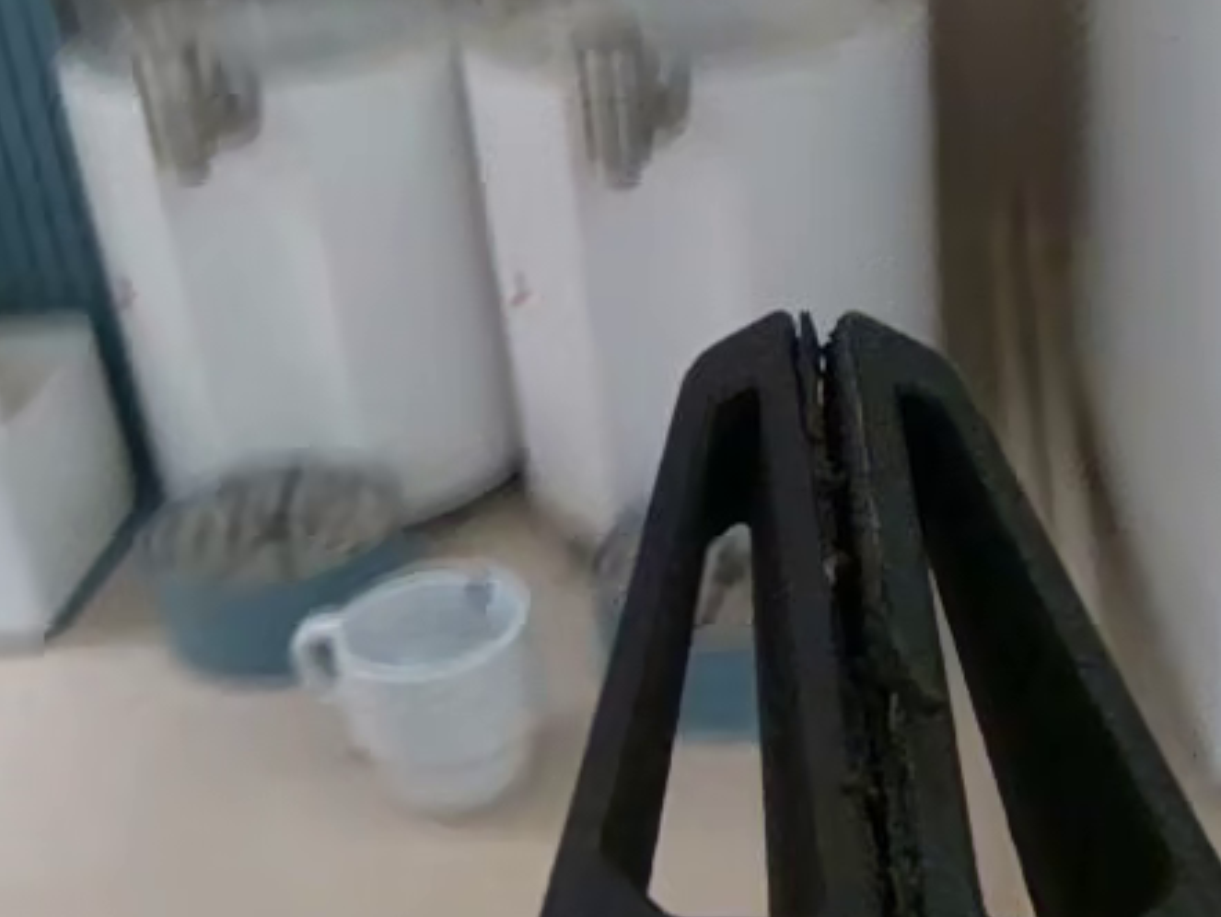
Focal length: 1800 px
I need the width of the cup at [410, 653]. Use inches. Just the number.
3.0
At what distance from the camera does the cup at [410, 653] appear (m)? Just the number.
0.716
